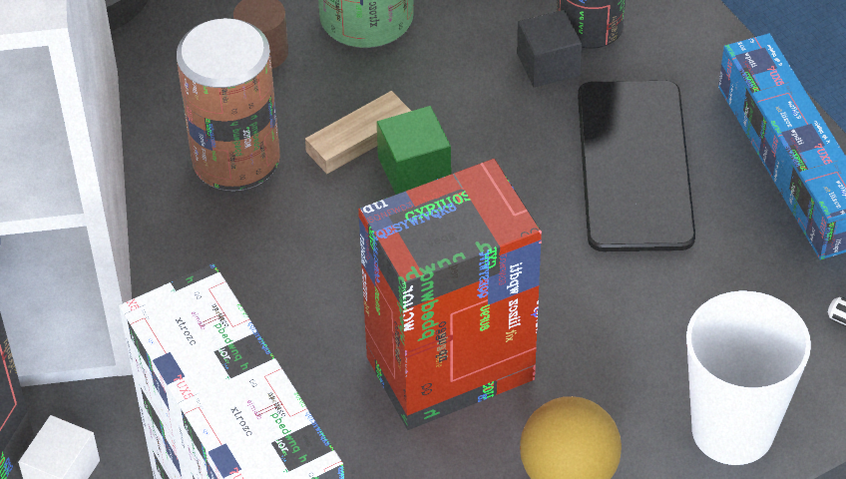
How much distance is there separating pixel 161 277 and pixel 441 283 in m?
0.28

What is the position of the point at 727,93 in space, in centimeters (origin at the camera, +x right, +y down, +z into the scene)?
(23.1, -11.1, 169.0)

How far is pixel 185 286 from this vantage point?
4.346ft

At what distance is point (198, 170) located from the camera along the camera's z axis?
1646 mm

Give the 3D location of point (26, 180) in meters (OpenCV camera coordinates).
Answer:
(-0.253, -0.038, 1.425)

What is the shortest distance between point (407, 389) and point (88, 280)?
26.0 cm

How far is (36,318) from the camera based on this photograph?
156.4cm

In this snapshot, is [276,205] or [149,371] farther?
[276,205]

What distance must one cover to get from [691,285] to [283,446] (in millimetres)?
439

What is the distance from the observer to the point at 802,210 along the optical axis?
5.274 feet

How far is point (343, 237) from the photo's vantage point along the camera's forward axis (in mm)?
1622

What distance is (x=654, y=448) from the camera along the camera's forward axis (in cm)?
150.6

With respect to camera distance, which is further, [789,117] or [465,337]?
[789,117]

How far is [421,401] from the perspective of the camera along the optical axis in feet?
4.91

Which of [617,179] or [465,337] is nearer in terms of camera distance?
[465,337]

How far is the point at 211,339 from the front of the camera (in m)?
1.30

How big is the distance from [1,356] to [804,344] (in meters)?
0.52

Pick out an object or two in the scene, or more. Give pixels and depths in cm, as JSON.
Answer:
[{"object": "box", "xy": [788, 139], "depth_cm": 161.1}, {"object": "can", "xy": [228, 104], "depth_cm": 157.0}]
